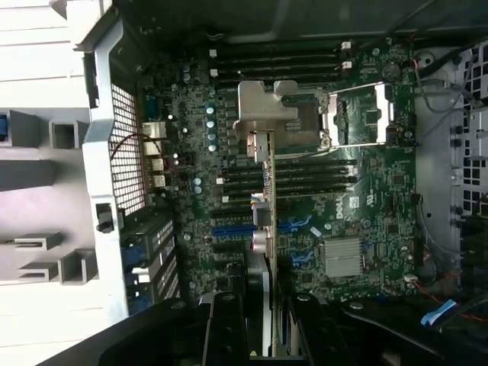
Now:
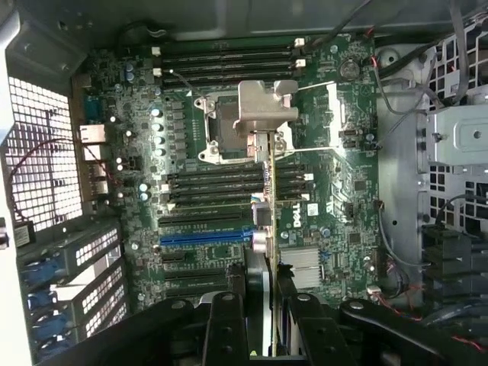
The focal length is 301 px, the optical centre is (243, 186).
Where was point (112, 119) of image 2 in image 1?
[170, 117]
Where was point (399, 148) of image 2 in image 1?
[435, 144]
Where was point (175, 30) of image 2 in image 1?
[231, 34]
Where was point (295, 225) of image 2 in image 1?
[338, 217]
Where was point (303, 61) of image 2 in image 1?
[349, 63]
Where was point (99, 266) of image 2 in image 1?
[164, 253]
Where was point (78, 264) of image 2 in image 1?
[154, 250]
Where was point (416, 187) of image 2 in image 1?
[450, 182]
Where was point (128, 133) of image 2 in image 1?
[184, 130]
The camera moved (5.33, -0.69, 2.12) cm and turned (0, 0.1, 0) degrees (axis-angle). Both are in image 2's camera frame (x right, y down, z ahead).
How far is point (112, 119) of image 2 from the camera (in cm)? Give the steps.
In image 1: (170, 117)
Lens distortion: small
Corrected for the turn = (170, 117) rotated by (0, -0.1, 0) degrees = (169, 117)
Parallax in x = 169 − 112 = 57 px
Pixels from centre = 169 − 243 = -74 px
Depth = (focal length × move right − pixels from centre × move ahead) ÷ parallax = (301 × 5.33 − (-74) × 2.12) ÷ 57 = (1604.33 − (-156.88)) ÷ 57 = 1761.21 ÷ 57 = 30.9 cm
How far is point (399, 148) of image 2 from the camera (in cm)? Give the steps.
In image 1: (435, 144)
Lens distortion: small
Corrected for the turn = (435, 144) rotated by (0, -0.1, 0) degrees = (434, 144)
Parallax in x = 434 − 399 = 35 px
Pixels from centre = 434 − 243 = 191 px
Depth = (focal length × move right − pixels from centre × move ahead) ÷ parallax = (301 × 5.33 − 191 × 2.12) ÷ 35 = (1604.33 − 404.92) ÷ 35 = 1199.41 ÷ 35 = 34.3 cm
